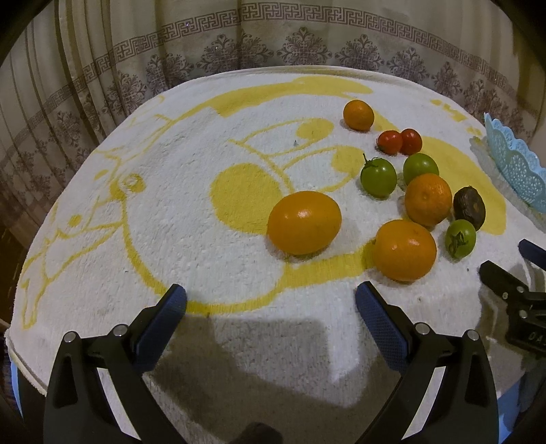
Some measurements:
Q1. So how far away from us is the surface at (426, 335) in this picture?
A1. approx. 55 mm

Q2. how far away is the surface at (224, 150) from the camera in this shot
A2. approx. 193 mm

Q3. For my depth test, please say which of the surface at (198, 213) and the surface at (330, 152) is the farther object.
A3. the surface at (330, 152)

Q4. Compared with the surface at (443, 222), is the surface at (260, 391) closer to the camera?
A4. yes

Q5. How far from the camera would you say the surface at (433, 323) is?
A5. approx. 89 mm

